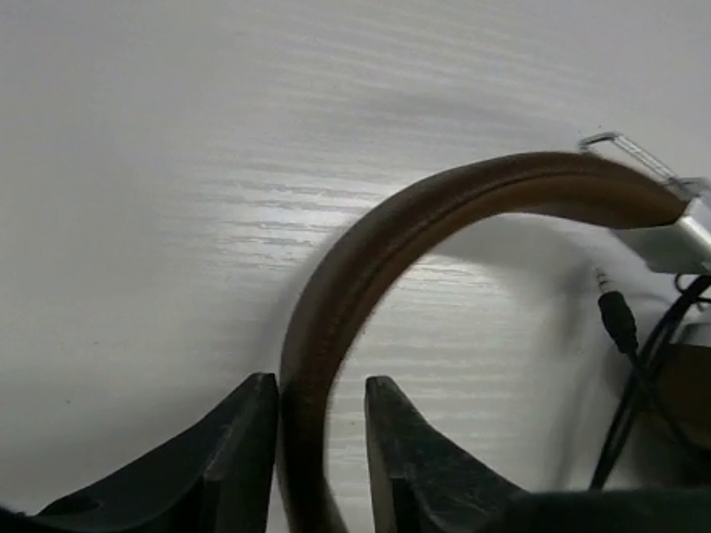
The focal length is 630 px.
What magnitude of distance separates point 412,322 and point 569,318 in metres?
0.054

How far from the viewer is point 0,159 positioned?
0.545 ft

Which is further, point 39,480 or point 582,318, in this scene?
point 582,318

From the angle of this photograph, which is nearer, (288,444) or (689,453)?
(288,444)

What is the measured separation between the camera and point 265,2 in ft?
0.622

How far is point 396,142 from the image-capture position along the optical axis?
196 millimetres

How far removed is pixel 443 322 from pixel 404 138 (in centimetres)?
5.7

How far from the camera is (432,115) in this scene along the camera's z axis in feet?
0.655

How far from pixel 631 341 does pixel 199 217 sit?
0.137 meters

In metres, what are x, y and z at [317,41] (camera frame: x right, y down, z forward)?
(-0.011, -0.066, 0.192)

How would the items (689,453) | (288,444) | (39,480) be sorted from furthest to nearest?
(689,453) > (39,480) > (288,444)

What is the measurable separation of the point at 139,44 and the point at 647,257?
15.5 centimetres

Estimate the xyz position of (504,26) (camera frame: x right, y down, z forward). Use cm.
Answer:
(4.8, -7.7, 20.9)

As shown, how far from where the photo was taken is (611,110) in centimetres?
21.7

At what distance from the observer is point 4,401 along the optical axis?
160 mm

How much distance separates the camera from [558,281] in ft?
0.674

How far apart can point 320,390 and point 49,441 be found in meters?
0.080

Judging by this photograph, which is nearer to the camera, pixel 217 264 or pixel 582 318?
pixel 217 264

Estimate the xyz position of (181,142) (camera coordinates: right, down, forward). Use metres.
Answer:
(-0.049, -0.034, 0.179)

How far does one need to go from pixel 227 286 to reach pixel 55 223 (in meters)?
0.048

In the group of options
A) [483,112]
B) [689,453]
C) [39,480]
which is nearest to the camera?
[39,480]

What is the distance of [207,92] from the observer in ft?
0.598

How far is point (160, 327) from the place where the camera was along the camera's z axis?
17.2 cm
